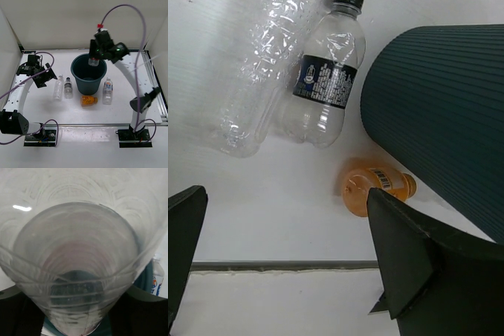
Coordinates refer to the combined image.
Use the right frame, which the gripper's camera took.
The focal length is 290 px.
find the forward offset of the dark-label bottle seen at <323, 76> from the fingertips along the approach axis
15.4 cm
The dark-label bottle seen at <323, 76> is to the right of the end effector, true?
Yep
